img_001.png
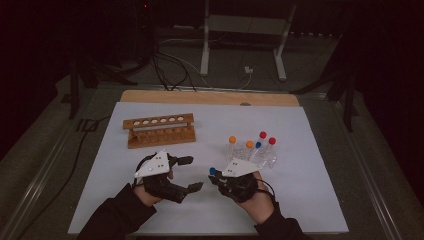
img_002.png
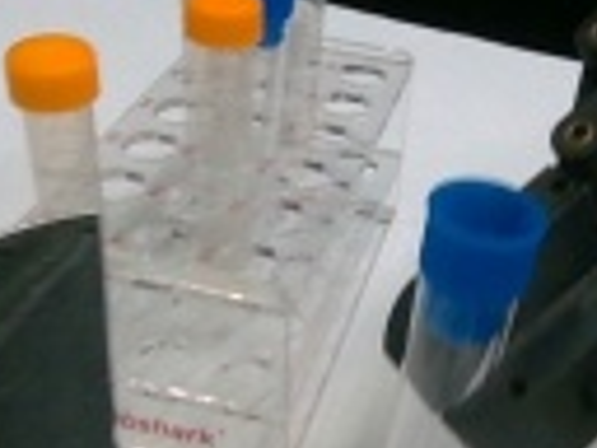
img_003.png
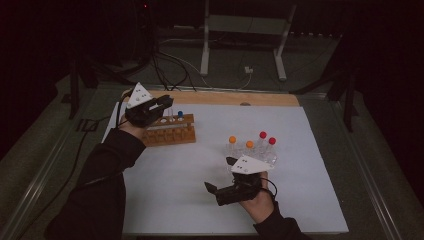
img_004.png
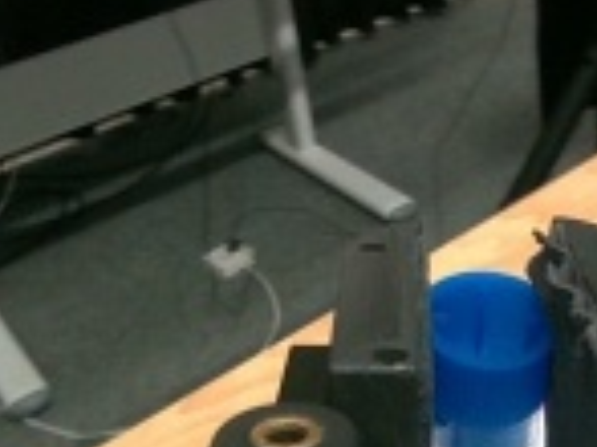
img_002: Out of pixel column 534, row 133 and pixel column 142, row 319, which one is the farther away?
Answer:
Pixel column 534, row 133.
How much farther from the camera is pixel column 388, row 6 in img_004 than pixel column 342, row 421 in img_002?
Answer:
2168 millimeters.
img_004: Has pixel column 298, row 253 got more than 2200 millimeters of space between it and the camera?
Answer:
No.
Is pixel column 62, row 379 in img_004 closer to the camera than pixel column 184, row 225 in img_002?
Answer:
No.
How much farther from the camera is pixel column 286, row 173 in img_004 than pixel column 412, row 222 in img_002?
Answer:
1531 millimeters.
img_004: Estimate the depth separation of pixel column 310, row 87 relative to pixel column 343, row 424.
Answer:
~2234 millimeters.
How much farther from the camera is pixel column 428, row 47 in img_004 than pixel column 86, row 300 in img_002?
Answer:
2305 millimeters.
